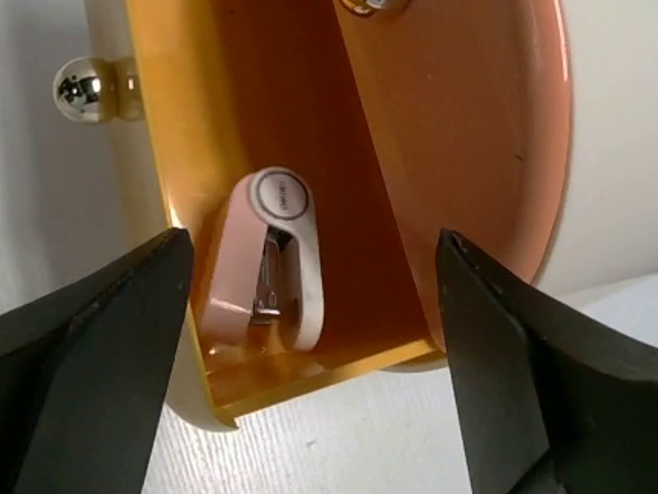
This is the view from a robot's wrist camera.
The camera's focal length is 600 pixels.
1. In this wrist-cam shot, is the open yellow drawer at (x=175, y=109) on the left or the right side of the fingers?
To reach the open yellow drawer at (x=175, y=109), the hand has to go left.
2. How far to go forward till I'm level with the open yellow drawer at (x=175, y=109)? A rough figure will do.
Moving straight along its axis, the tool tip reaches the level of the open yellow drawer at (x=175, y=109) after 0.10 metres.
